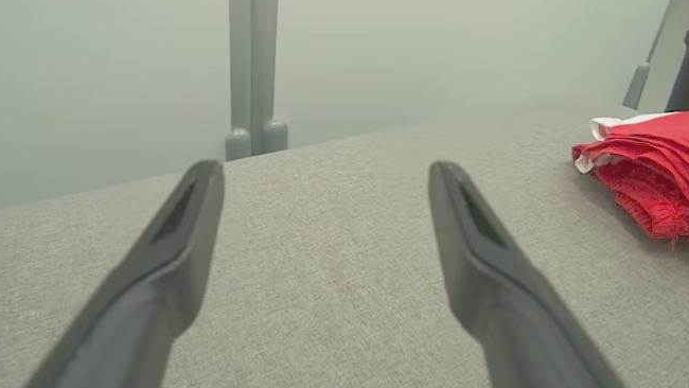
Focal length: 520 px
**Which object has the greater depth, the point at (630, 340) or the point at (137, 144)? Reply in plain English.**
Between the point at (137, 144) and the point at (630, 340), the one that lies farther from the camera is the point at (137, 144).

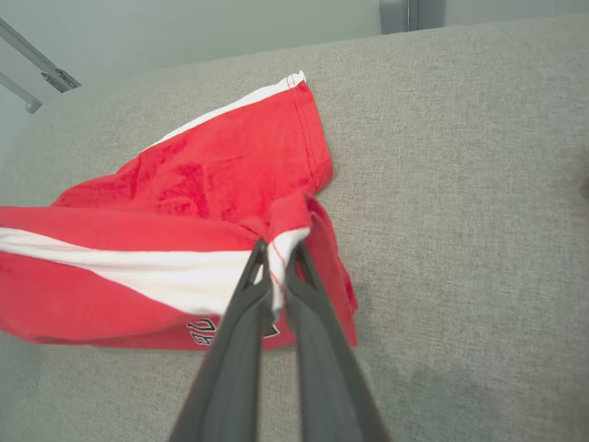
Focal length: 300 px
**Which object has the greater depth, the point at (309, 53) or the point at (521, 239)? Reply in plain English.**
Between the point at (521, 239) and the point at (309, 53), the one that lies farther from the camera is the point at (309, 53).

